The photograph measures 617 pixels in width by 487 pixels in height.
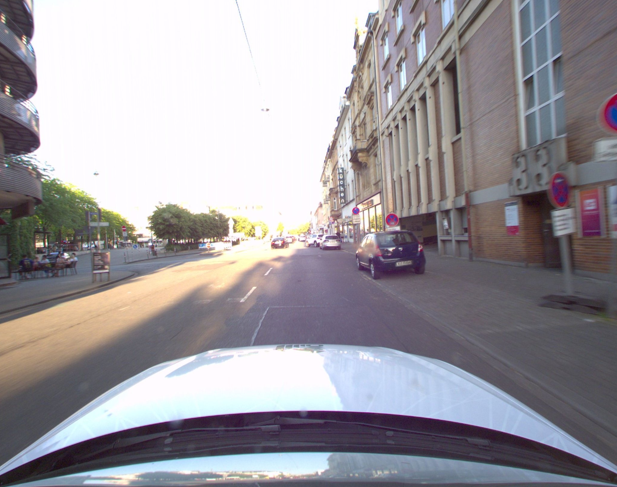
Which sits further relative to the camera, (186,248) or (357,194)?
(186,248)

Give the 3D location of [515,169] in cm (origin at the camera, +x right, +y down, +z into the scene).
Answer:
(586, -208, 850)

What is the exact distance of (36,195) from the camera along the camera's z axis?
486 inches

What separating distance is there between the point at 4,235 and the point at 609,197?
22719 millimetres

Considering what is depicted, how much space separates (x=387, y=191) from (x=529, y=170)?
44.7ft

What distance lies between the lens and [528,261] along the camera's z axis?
8.74m

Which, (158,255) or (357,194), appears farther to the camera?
(158,255)

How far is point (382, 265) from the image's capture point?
9364 mm

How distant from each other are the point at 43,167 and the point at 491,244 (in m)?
45.8

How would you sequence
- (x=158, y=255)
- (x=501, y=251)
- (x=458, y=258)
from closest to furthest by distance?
(x=501, y=251)
(x=458, y=258)
(x=158, y=255)

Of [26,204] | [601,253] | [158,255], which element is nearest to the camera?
[601,253]

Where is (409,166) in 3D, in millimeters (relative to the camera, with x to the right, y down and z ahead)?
(5600, -4273, 16445)

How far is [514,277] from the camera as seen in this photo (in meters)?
7.59

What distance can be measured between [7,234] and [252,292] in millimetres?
14921

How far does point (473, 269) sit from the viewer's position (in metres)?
9.44

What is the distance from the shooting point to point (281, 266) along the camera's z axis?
14.2 m

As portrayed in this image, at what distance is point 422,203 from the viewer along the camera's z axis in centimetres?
1514

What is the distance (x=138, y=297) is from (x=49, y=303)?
2759 mm

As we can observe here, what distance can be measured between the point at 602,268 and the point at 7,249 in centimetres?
2249

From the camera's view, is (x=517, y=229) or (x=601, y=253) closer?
(x=601, y=253)

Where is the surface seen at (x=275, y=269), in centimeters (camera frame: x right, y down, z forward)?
(-153, 113, 1312)

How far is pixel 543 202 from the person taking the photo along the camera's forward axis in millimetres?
8478

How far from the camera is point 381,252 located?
9.40m
